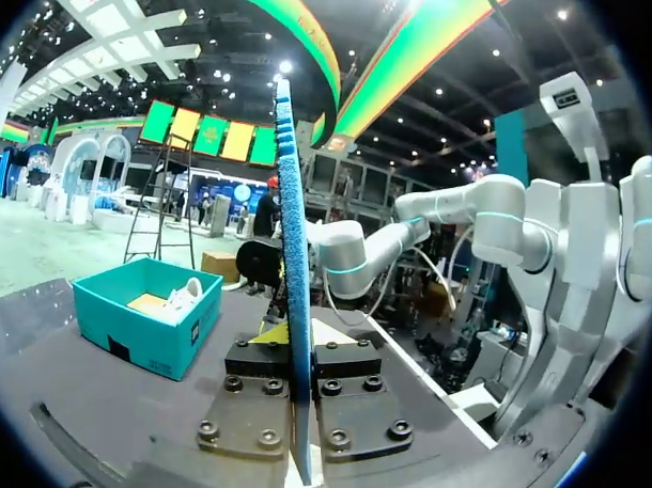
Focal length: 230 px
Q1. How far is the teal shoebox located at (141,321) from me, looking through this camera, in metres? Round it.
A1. 0.29

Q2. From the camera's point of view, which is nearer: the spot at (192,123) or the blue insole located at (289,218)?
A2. blue insole located at (289,218)

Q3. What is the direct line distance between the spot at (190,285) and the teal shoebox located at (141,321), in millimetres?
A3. 274

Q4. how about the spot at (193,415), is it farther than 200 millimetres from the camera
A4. Yes.

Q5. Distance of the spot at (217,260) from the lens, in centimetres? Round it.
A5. 290

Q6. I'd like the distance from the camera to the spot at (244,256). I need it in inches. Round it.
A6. 13

